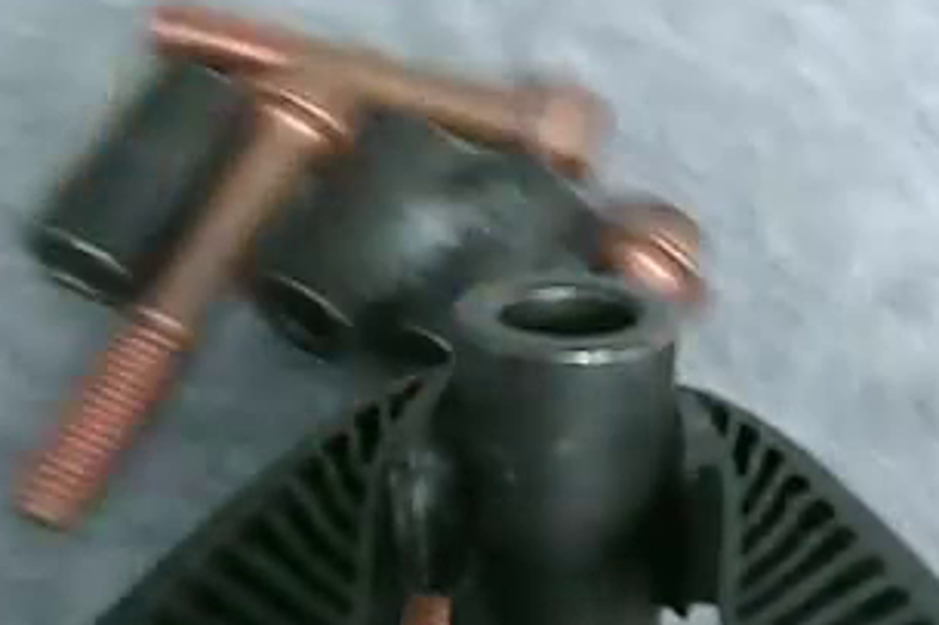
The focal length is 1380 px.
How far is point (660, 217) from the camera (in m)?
0.212
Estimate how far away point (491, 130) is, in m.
0.219
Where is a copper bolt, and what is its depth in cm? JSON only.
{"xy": [303, 115], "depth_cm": 20.9}
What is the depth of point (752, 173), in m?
0.236
